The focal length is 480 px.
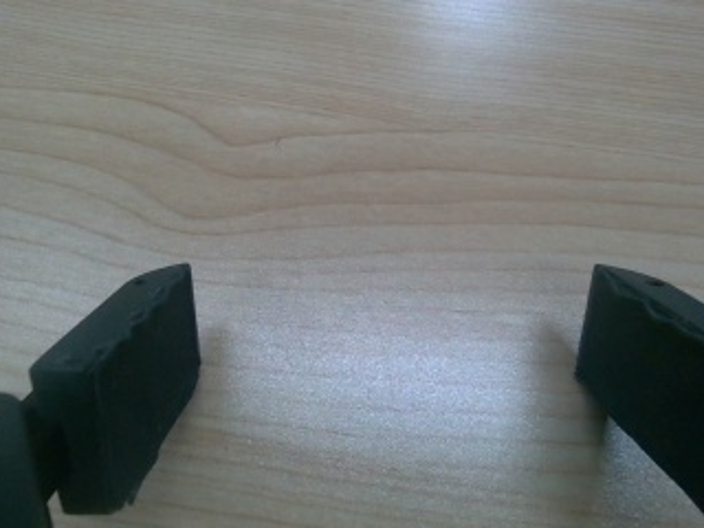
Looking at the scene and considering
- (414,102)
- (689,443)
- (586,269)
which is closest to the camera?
(689,443)

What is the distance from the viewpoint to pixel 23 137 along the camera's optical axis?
13.2 centimetres

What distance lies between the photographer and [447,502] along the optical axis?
91 millimetres

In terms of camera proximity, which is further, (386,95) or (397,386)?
(386,95)

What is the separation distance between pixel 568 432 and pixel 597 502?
0.013 m

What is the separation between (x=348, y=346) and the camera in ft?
0.344

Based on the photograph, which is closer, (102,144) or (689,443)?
(689,443)

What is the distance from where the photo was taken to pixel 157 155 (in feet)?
0.424

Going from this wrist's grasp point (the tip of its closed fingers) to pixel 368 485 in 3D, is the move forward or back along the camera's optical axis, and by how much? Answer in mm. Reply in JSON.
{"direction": "back", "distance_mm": 20}

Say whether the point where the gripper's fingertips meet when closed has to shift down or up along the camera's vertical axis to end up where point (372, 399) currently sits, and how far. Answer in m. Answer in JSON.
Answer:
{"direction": "down", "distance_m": 0.020}

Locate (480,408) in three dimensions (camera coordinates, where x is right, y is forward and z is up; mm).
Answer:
(27, 99, -30)

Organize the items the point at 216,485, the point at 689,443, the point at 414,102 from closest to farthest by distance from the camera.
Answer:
1. the point at 689,443
2. the point at 216,485
3. the point at 414,102

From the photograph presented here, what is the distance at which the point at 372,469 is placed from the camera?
0.093 meters

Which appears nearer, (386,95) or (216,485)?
(216,485)

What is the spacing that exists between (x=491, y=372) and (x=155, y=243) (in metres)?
0.085

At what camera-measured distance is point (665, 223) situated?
121mm

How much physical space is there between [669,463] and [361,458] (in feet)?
0.170

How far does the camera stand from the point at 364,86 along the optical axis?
142 mm

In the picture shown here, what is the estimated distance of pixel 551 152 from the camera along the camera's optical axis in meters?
0.131

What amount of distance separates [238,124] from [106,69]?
0.160 feet

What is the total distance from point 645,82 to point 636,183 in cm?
4.0

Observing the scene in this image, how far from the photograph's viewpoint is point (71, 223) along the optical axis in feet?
0.390

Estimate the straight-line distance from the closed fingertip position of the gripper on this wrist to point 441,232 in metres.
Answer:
0.023

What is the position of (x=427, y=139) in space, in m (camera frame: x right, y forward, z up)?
(0.021, 0.132, 0.034)

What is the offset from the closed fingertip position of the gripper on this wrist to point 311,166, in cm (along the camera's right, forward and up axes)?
(-1.8, 1.5, 3.5)

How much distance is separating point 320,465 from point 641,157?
0.115 meters

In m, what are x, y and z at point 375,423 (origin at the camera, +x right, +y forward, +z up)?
(0.005, 0.097, -0.033)
